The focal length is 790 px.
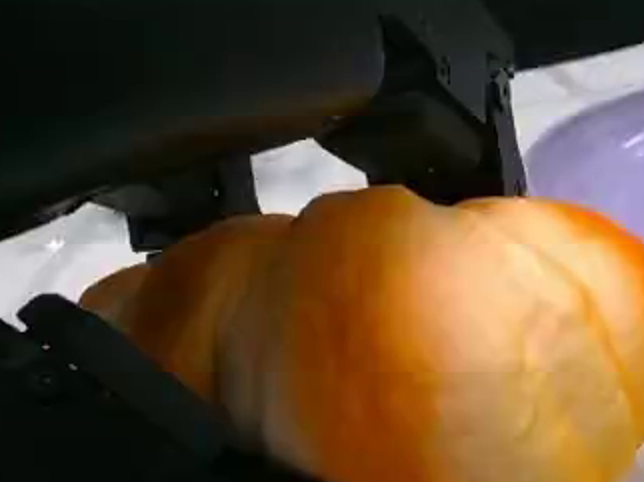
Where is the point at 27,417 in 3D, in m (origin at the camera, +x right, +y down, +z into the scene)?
(-0.030, 0.018, 0.083)

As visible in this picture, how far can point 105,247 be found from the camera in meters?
0.36

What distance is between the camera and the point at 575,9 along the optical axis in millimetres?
763

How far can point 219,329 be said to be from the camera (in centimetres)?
10.7

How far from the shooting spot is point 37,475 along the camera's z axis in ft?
0.27

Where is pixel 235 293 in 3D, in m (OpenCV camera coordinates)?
(-0.012, 0.007, 0.108)

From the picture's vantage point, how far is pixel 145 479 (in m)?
0.09

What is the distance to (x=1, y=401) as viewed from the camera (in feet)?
0.27

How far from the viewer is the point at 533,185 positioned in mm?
245

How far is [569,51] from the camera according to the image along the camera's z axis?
0.78 metres

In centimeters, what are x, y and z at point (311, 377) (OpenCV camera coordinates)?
(-0.1, 1.7, 9.7)

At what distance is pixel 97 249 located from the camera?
0.36 meters
